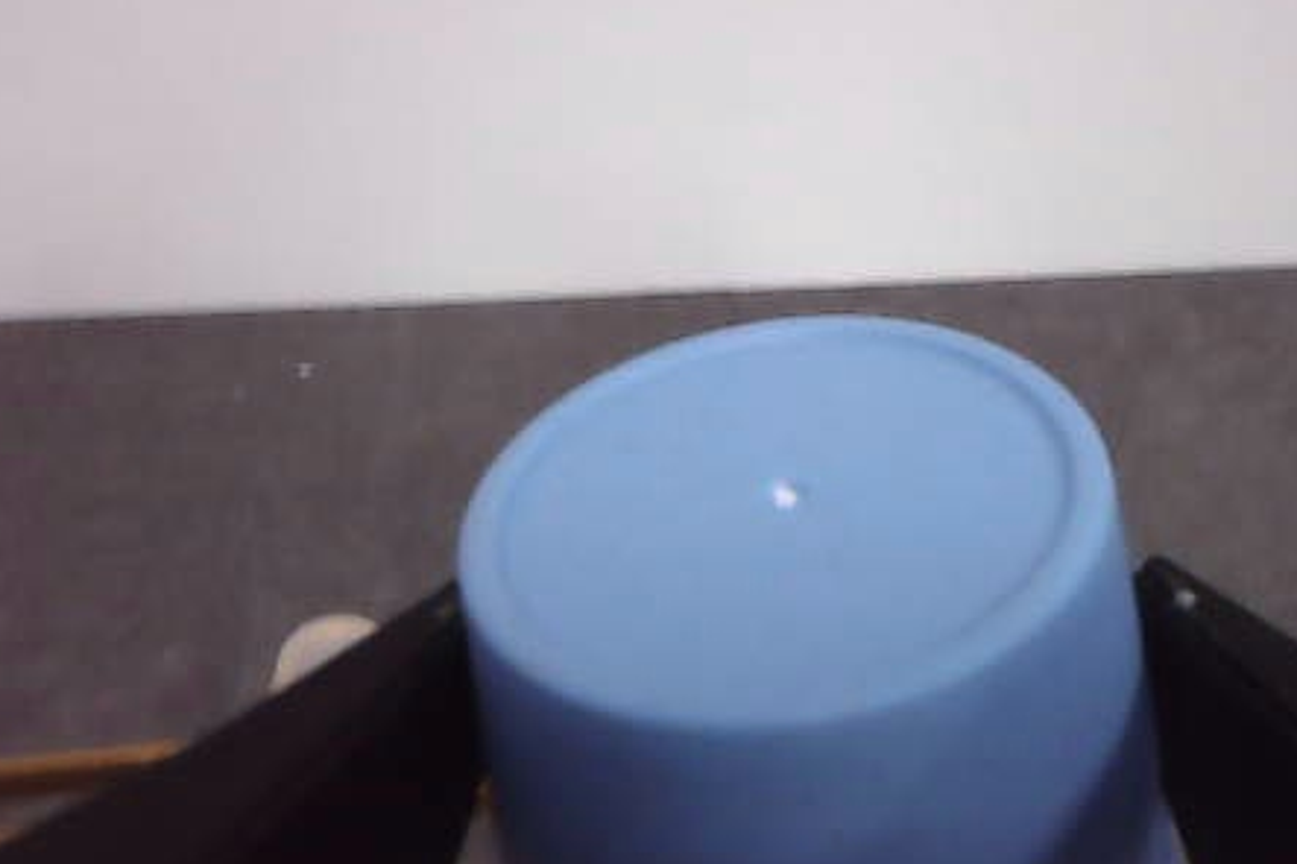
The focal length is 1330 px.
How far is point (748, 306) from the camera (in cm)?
65.3
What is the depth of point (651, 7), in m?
0.587
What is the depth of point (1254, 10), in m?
0.657
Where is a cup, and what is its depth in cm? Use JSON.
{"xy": [797, 663], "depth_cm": 9.4}
